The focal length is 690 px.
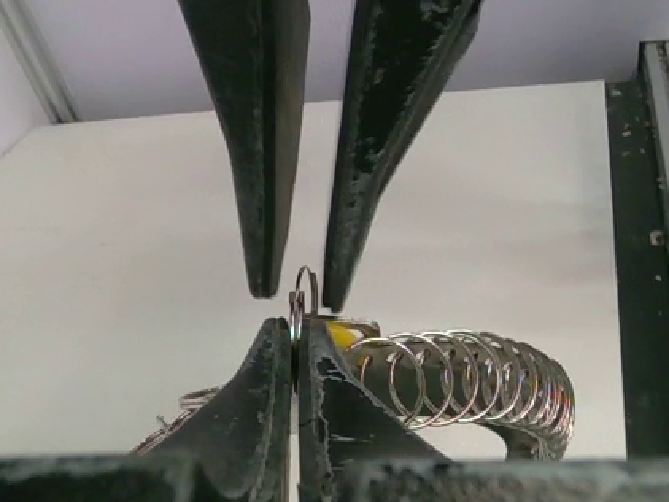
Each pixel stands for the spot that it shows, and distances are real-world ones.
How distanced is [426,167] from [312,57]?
24.8 centimetres

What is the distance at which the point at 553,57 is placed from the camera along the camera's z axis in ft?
2.42

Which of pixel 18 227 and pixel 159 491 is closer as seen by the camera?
pixel 159 491

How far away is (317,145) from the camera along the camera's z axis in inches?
27.14

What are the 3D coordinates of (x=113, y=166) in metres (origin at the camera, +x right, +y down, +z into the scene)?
(-0.247, -0.095, 0.756)

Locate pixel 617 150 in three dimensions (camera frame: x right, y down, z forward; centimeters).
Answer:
(23.8, -8.5, 58.8)

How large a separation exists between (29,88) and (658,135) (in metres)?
0.75

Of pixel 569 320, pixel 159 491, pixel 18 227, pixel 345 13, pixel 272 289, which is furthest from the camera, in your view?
pixel 345 13

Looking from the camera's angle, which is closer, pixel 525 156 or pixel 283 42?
pixel 283 42

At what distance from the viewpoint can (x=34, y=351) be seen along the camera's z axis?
538mm

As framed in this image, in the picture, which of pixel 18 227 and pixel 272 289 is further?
pixel 18 227

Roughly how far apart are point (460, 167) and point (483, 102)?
11.4 cm

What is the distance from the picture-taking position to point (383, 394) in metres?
0.15

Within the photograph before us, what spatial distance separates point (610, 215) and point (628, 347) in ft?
0.42

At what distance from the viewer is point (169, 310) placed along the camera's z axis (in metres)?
0.54

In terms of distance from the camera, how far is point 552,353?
0.43m

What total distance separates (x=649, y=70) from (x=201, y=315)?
0.48 m

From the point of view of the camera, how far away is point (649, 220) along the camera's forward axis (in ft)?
1.69

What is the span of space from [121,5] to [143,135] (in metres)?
0.16

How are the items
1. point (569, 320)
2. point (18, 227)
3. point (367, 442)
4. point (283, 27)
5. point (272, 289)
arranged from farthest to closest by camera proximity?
1. point (18, 227)
2. point (569, 320)
3. point (272, 289)
4. point (283, 27)
5. point (367, 442)

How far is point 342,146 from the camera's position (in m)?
0.13

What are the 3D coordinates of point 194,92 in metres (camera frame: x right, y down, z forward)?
(-0.180, -0.203, 0.874)

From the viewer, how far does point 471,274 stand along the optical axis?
1.650ft
